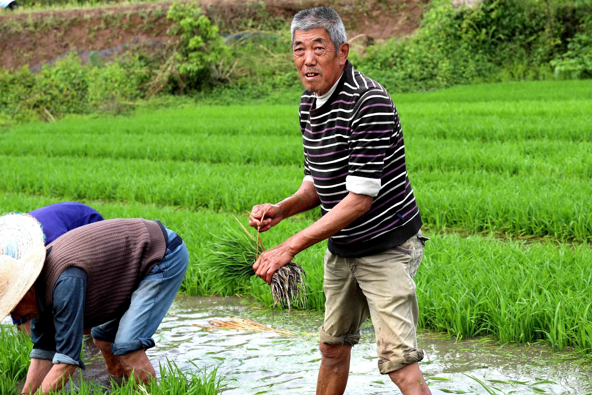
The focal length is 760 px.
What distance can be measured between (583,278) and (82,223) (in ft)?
9.16

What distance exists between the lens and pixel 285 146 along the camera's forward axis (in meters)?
10.1

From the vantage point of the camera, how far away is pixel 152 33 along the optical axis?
2299cm

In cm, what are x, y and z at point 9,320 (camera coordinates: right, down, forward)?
(-183, 79, 501)

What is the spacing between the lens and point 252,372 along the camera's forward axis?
12.5ft

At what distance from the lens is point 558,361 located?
11.7ft

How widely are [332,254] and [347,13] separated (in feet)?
67.1

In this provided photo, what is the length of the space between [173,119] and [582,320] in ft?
40.2

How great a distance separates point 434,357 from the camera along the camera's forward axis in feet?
12.4

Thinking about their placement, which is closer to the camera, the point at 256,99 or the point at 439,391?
the point at 439,391

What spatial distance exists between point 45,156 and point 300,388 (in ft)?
29.9

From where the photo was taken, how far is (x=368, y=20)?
889 inches

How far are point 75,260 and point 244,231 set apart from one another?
1.55m

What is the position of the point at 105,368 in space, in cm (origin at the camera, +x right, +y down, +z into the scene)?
(-99, 89, 403)

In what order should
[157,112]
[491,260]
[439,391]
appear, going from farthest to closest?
[157,112] → [491,260] → [439,391]

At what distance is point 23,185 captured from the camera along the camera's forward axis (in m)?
9.43

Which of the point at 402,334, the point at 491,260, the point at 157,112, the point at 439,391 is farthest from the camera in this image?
the point at 157,112

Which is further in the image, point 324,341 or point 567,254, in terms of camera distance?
point 567,254

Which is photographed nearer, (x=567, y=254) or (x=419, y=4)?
(x=567, y=254)

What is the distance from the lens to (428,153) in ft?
28.8

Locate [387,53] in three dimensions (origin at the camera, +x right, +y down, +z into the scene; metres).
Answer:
(2.46, -3.85, 20.34)

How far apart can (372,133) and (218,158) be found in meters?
7.66

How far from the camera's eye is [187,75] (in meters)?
20.7
